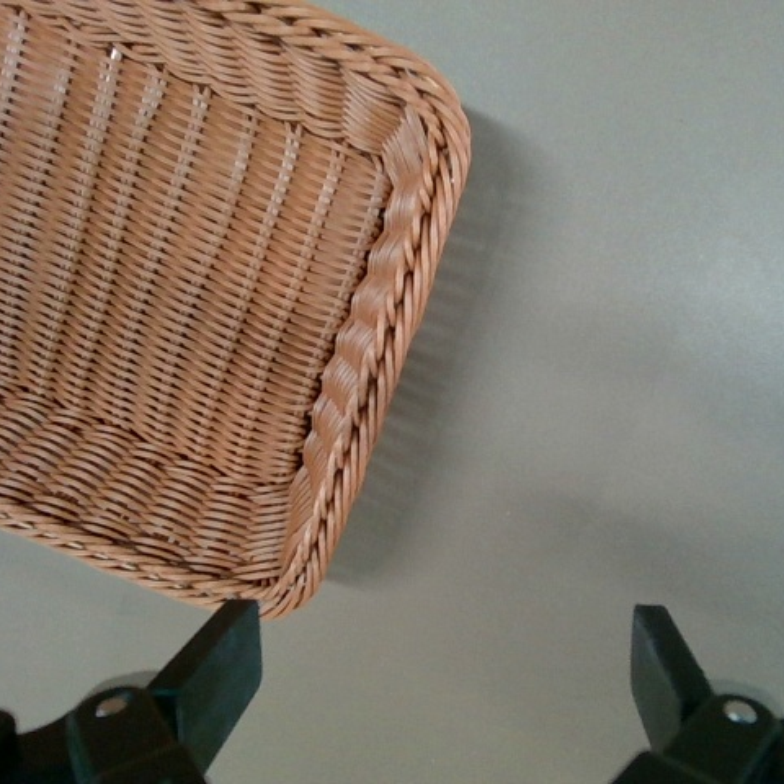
wrist-cam end effector alignment to the brown basket at x=211, y=187: 0.116 metres left, 0.148 metres up
gripper advance needed to reach the brown basket at x=211, y=187: 0.138 metres
